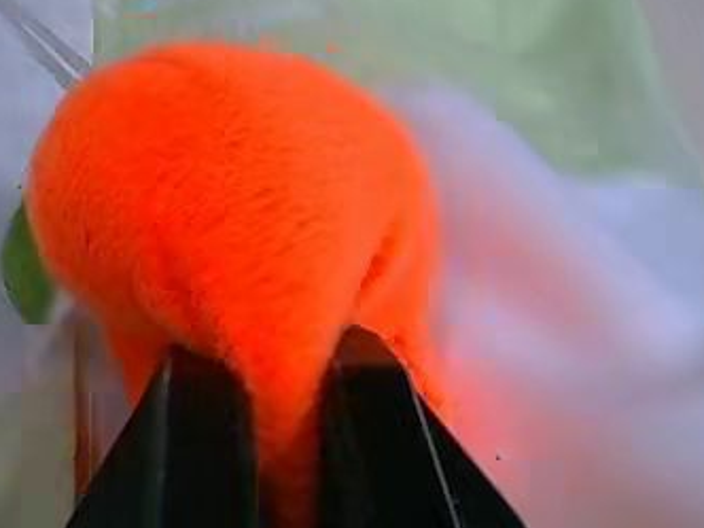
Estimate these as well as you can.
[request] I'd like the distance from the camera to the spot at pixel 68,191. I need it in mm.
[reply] around 90 millimetres
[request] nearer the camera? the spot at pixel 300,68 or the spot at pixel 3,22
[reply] the spot at pixel 300,68
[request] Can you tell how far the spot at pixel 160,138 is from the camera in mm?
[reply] around 89 millimetres
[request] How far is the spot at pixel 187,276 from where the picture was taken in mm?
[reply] around 79 millimetres
